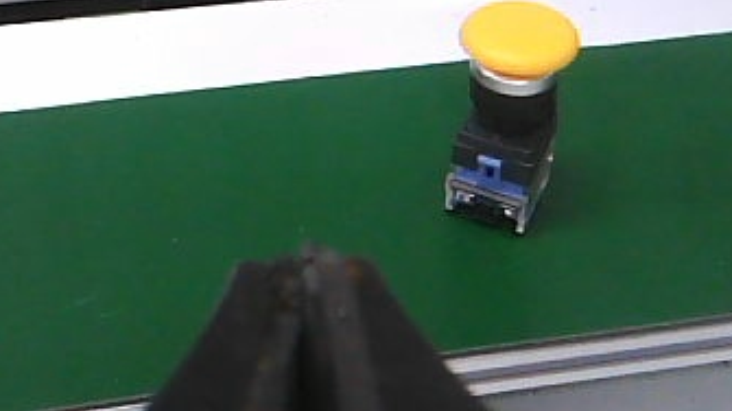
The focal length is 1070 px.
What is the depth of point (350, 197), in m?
0.39
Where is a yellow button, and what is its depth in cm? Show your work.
Location: (518, 40)
Endpoints: (462, 40), (577, 40)
Size in pixels = 577 - 462 = 115 px
Physical size ≈ 3.7 cm
Distance from the camera = focal length × physical size / size in pixels = 1070 × 3.7 / 115 = 34.4 cm
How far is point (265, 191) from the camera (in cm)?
39.8
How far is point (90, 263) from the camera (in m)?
0.37
